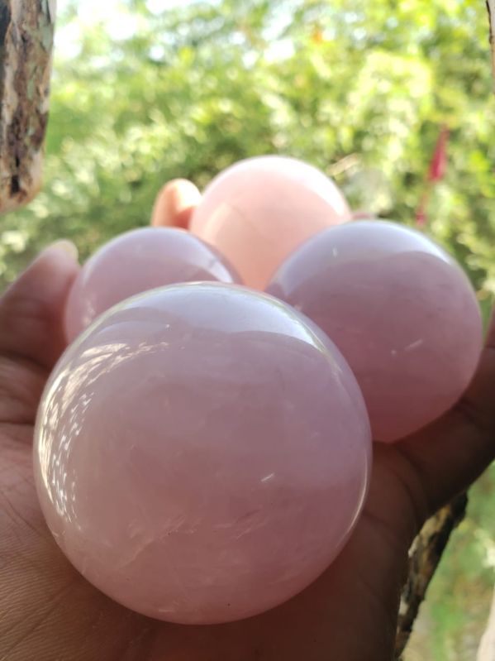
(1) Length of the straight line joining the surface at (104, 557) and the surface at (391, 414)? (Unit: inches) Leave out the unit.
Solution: 2.8
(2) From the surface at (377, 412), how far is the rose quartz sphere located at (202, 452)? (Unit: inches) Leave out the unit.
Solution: 2.1
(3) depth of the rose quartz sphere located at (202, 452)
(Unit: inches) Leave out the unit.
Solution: 6.5
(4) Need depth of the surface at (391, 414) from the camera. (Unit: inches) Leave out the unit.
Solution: 8.0
